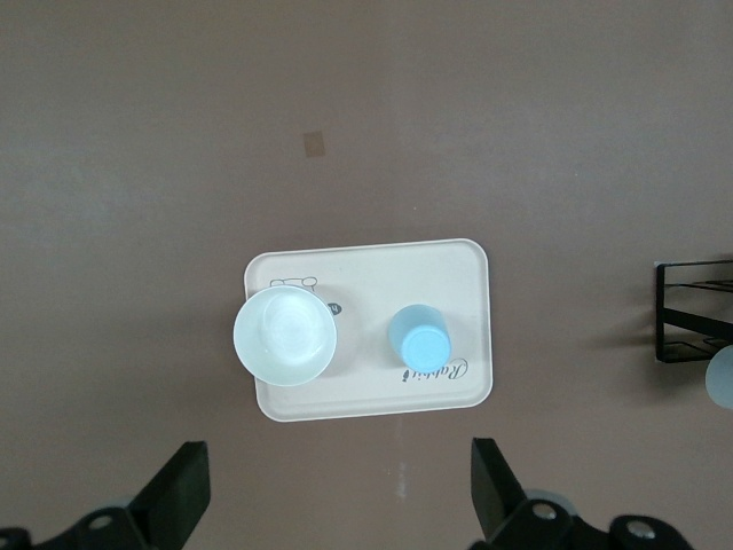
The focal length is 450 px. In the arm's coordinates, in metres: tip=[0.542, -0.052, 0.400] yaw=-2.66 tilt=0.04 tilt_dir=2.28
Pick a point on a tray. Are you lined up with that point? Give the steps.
Tray: at (364, 283)
Spot straight below the gripper: (359, 288)
Gap right in the picture ≈ 0.007 m
Gap up in the picture ≈ 0.007 m
Picture right, in the arm's axes = (cos(yaw), sin(yaw)) = (cos(-2.66), sin(-2.66)) = (-0.886, -0.463)
Picture up, in the arm's axes = (-sin(yaw), cos(yaw)) = (0.463, -0.886)
Move = gap right × picture right + gap up × picture up = 0.007 × (-0.886, -0.463) + 0.007 × (0.463, -0.886) = (-0.003, -0.009) m
New position = tip + move = (0.542, -0.052) + (-0.003, -0.009) = (0.539, -0.061) m
Distance to move = √((-0.003)² + (-0.009)²) = 0.009 m
Lined up (within 0.02 m)? 0.009 < 0.02, so yes
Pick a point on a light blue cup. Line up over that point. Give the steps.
Light blue cup: at (418, 332)
Spot straight below the gripper: (359, 288)
Gap right in the picture ≈ 0.065 m
Gap up in the picture ≈ -0.037 m
Picture right, in the arm's axes = (cos(yaw), sin(yaw)) = (cos(-2.66), sin(-2.66)) = (-0.886, -0.463)
Picture up, in the arm's axes = (-sin(yaw), cos(yaw)) = (0.463, -0.886)
Move = gap right × picture right + gap up × picture up = 0.065 × (-0.886, -0.463) + (-0.037) × (0.463, -0.886) = (-0.075, 0.003) m
New position = tip + move = (0.542, -0.052) + (-0.075, 0.003) = (0.467, -0.049) m
Distance to move = √((-0.075)² + 0.003²) = 0.075 m
Lined up before the move (within 0.02 m)? 0.075 ≥ 0.02, so no
